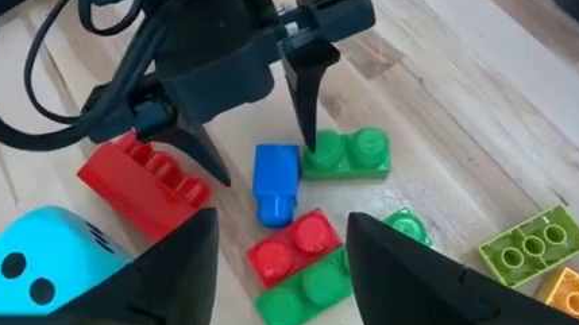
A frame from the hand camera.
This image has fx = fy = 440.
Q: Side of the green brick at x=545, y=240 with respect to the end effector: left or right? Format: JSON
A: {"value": "right"}
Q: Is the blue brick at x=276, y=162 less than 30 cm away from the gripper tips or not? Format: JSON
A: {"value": true}
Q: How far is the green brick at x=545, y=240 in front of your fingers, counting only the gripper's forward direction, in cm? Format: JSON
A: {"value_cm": 15.1}
